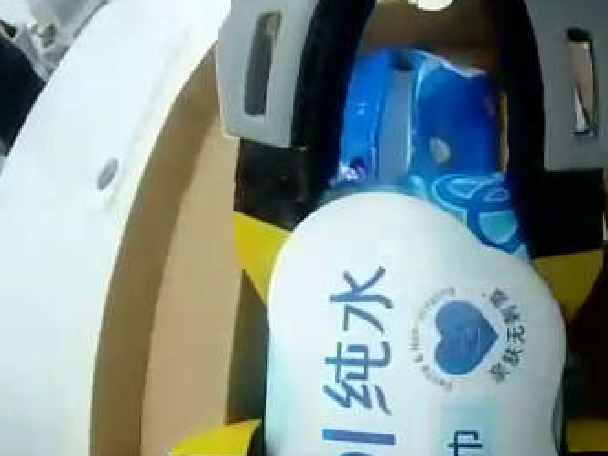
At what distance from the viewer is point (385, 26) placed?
8.56 inches

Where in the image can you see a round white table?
(32, 306)

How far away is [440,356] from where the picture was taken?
7.8 cm

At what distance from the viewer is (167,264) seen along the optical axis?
11.34 inches

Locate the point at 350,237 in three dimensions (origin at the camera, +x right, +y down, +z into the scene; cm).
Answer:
(1.2, 0.2, 9.9)

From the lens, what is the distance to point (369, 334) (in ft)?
0.285

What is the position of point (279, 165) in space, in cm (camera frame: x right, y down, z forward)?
(-0.7, -1.6, 10.2)

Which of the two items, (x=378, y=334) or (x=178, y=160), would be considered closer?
(x=378, y=334)

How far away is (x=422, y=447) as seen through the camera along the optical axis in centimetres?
7.1

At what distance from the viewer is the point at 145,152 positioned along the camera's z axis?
39.5 cm

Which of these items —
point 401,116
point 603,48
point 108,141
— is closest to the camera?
point 603,48

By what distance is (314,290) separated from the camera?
0.321ft

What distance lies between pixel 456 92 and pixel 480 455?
192 millimetres

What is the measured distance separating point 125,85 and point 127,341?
41.1 cm

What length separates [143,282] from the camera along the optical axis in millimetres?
275

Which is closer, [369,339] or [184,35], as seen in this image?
[369,339]

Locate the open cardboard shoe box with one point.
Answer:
(178, 343)

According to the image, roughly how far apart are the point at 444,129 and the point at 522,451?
0.550ft
